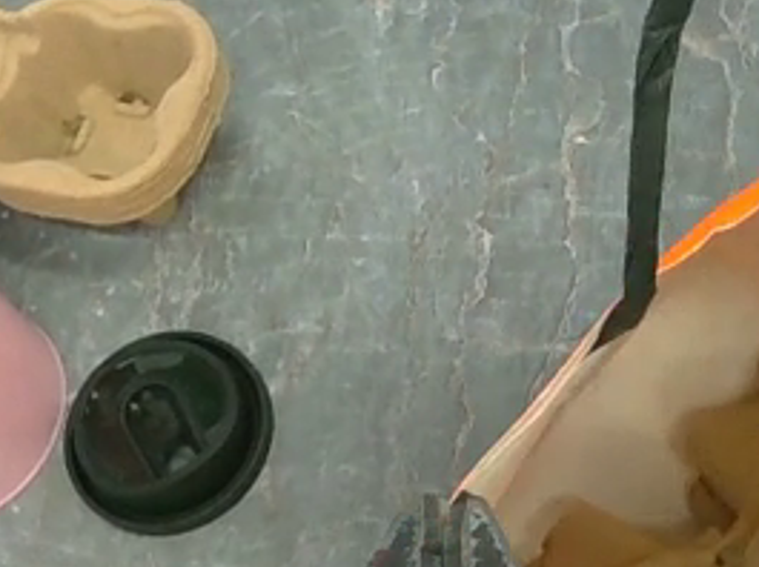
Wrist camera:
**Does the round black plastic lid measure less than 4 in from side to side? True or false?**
True

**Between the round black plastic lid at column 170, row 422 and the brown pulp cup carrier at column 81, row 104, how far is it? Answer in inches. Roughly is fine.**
7 in

